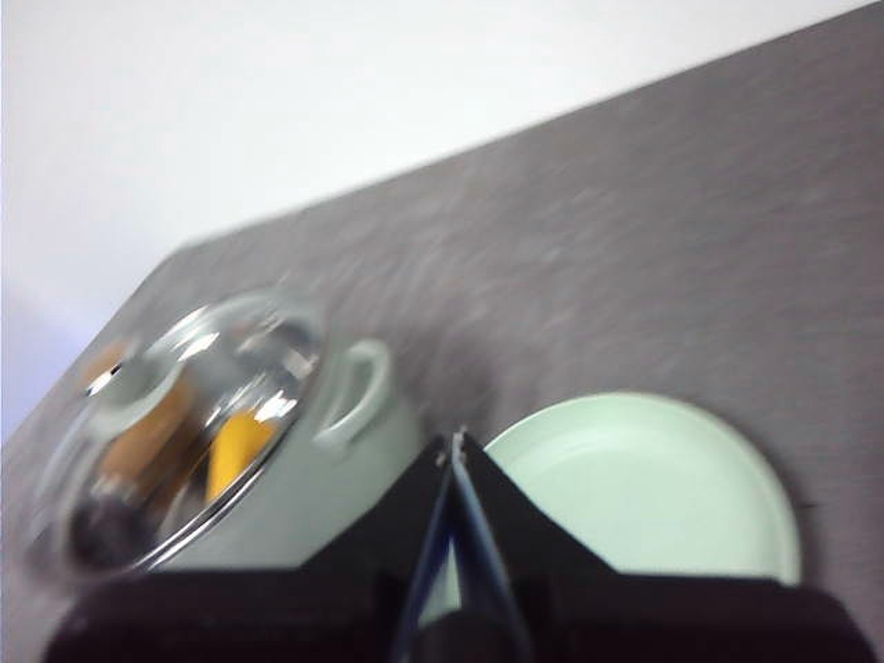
In the end effector's frame, what is the left/right and up/down move toward the plate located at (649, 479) (centimetres)? No need to be exact.
Answer: right 11; down 14
How far forward must the end effector still travel before its fingertips draw even with the plate (centimetres)? No need to be exact. Number only.
Answer: 19
How much farther forward along the approach axis is the lid located at (185, 415) than the fingertips (centimetres)? No need to be exact. Number only.
Answer: 31
Which way is the lid located at (185, 415) from the fingertips, left or right, and how far (centimetres)? No need to be exact.
Answer: left 21
